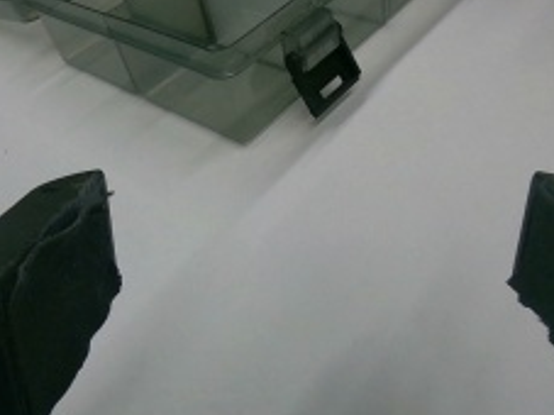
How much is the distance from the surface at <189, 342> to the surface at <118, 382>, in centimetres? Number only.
2.2
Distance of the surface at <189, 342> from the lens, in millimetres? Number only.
149
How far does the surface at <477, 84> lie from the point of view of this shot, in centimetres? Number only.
20.6
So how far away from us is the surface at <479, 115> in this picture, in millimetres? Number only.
193
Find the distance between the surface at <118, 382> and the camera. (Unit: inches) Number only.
5.7
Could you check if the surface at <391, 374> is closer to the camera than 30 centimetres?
Yes
